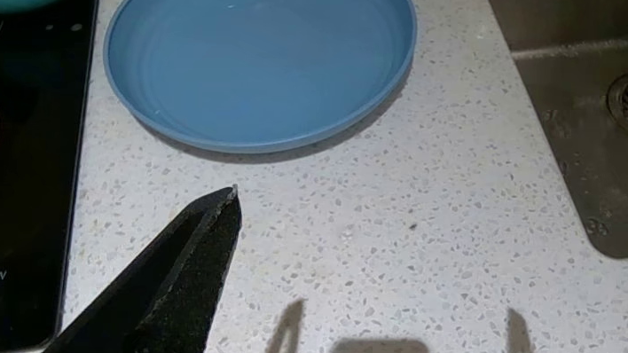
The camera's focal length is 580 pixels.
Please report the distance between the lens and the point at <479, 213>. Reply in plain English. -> Roughly 12.8in.
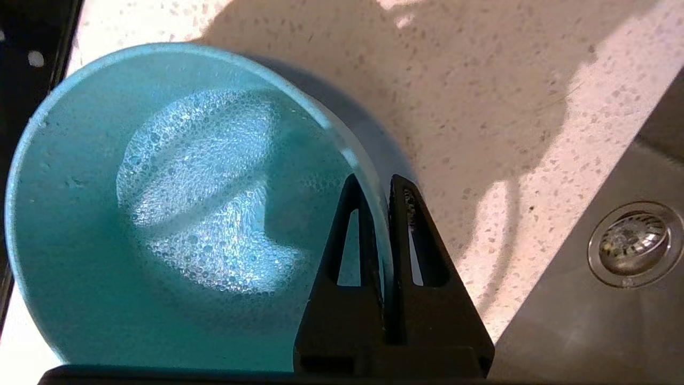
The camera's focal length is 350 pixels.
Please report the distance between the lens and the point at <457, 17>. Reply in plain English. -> Roughly 6.7in.
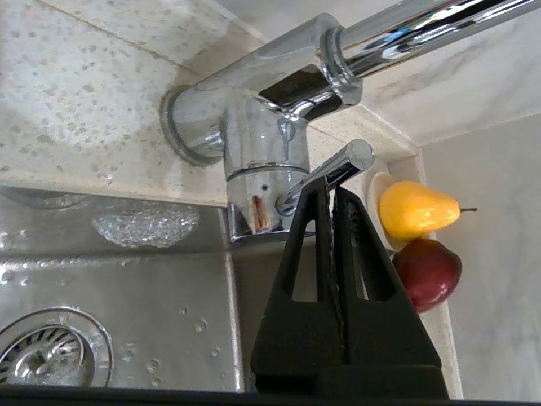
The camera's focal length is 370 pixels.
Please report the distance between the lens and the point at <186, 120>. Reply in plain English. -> Roughly 10.0in.
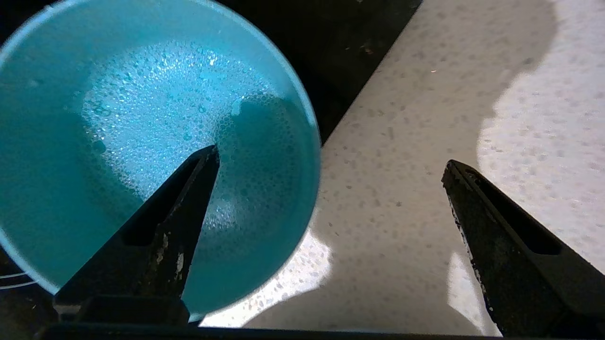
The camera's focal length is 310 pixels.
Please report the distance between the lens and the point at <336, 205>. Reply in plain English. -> Roughly 6.4in.
